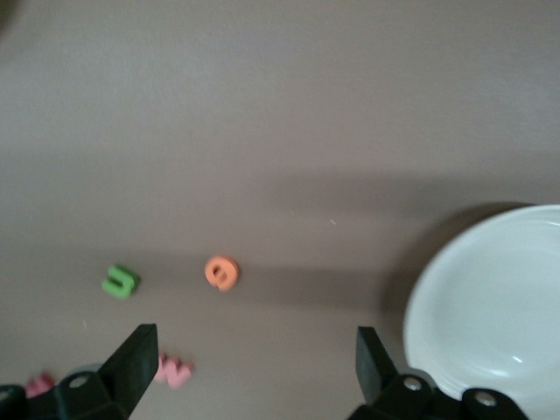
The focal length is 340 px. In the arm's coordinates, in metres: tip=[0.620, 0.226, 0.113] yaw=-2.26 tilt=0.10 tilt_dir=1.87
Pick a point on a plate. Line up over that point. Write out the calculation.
Plate: at (483, 315)
Going straight down, the gripper lands at: (275, 255)
Gap right in the picture: about 0.172 m
Gap up in the picture: about -0.051 m
Picture right, in the arm's axes = (cos(yaw), sin(yaw)) = (cos(-2.26), sin(-2.26)) = (-0.636, -0.772)
Picture up, in the arm's axes = (-sin(yaw), cos(yaw)) = (0.772, -0.636)
Move = gap right * picture right + gap up * picture up = 0.172 * (-0.636, -0.772) + (-0.051) * (0.772, -0.636) = (-0.149, -0.100) m
Target = tip + move = (0.620, 0.226) + (-0.149, -0.100) = (0.471, 0.126) m
Distance to move = sqrt((-0.149)^2 + (-0.100)^2) = 0.179 m
Lined up already (within 0.02 m)? 0.179 >= 0.02, so no
